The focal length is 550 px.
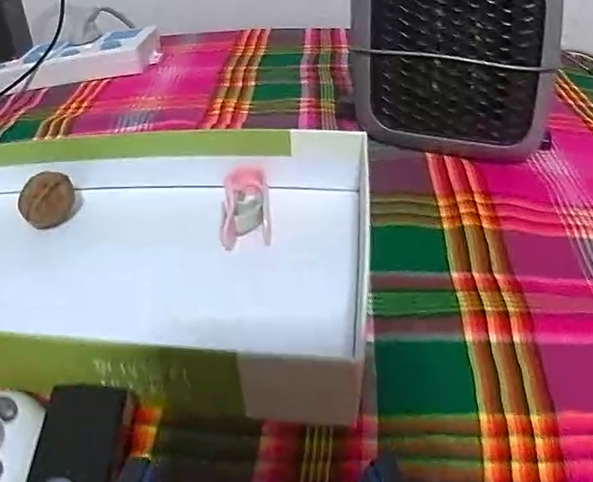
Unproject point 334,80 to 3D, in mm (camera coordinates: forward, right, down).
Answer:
(427, 31, -128)

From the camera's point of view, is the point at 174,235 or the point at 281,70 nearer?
the point at 174,235

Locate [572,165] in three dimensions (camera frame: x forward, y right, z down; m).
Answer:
(0.323, 0.177, -0.054)

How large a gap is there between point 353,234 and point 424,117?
0.300 feet

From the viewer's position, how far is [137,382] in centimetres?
17.4

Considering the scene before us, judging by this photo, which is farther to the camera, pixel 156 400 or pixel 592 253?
pixel 592 253

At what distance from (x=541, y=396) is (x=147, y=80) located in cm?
39.4

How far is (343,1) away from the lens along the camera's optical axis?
58.2cm

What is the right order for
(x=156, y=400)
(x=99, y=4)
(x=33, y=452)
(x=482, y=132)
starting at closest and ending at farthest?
(x=33, y=452), (x=156, y=400), (x=482, y=132), (x=99, y=4)

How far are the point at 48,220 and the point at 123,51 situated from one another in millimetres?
243

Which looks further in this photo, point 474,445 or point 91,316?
point 91,316

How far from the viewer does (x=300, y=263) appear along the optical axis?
246 mm

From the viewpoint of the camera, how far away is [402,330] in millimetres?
214

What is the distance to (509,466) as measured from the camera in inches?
6.46

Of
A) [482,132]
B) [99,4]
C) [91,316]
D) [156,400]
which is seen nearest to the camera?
[156,400]

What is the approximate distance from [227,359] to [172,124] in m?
0.24

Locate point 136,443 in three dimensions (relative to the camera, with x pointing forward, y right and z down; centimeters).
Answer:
(17.4, -5.5, 6.8)

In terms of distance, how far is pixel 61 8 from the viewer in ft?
1.94

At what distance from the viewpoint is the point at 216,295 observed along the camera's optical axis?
23.2 centimetres

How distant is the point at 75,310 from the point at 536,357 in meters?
0.19

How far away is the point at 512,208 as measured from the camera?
278 millimetres

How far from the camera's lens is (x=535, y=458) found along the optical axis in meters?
0.17

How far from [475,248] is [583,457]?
114 millimetres
